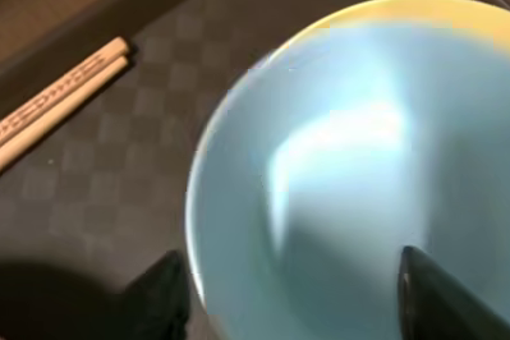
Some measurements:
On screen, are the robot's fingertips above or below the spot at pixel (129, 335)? above
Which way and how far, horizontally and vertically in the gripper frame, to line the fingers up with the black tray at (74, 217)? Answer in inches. left 3.2; down 1.0
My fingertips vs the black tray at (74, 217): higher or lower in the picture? lower
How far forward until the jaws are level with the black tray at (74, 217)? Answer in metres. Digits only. 0.059
